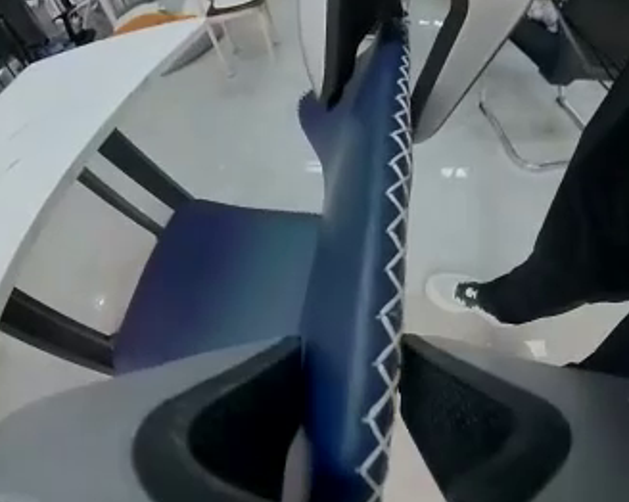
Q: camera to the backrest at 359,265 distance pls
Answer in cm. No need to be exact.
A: 9 cm.
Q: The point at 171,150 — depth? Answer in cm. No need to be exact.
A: 140 cm.
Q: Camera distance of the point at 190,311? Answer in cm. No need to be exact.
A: 53 cm.
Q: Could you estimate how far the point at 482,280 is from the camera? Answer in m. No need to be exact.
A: 0.87 m.
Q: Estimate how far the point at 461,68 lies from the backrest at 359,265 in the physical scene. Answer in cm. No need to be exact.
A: 10 cm.
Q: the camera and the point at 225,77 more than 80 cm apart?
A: Yes.
